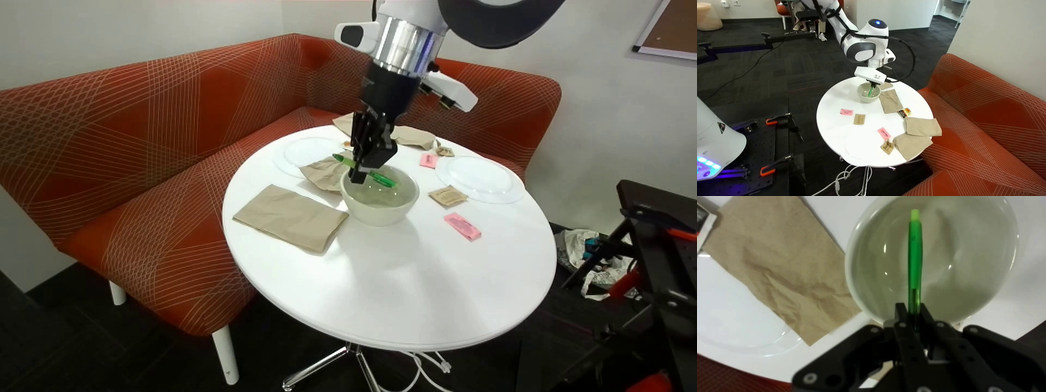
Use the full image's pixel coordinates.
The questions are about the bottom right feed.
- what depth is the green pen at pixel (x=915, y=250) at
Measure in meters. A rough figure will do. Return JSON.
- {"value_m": 0.15}
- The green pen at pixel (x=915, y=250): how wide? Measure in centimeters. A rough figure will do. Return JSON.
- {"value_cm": 1}
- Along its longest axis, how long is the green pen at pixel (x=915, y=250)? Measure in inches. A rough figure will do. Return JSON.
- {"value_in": 3}
